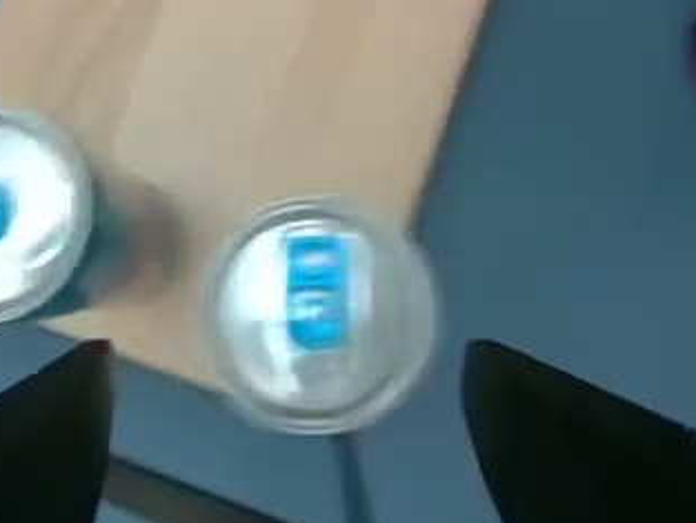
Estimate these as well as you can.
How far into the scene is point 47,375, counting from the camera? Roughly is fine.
9cm
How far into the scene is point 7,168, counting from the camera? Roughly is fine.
15cm
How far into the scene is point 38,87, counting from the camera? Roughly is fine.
28cm
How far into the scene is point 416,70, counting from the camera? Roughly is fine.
30cm
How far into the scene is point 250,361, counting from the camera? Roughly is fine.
15cm
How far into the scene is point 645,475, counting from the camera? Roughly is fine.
7cm
